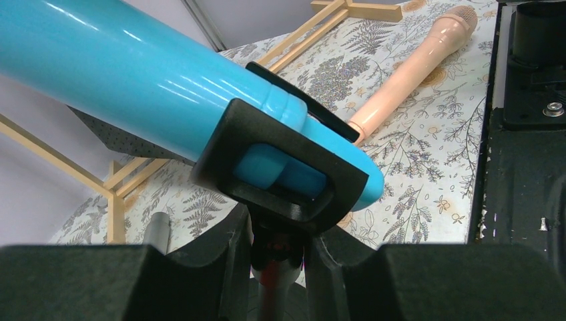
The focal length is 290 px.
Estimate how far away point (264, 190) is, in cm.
8.5
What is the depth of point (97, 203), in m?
0.582
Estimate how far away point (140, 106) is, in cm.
7.4
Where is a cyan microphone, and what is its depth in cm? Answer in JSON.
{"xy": [87, 50], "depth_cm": 6.9}
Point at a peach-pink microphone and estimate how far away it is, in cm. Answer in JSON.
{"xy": [452, 28], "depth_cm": 35.0}
